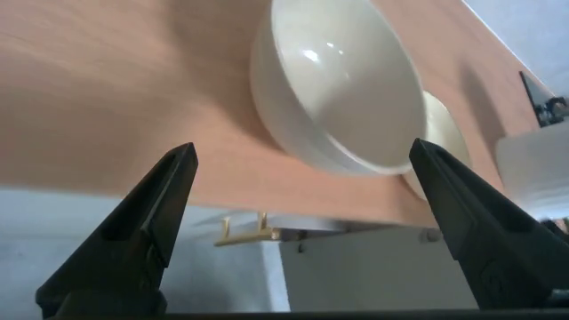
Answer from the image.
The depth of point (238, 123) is 0.192 meters.
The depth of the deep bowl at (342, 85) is 0.241 meters.
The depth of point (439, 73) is 0.513 meters.
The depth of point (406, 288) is 0.592 meters.
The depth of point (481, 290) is 0.081 meters.
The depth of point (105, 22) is 0.157 meters.
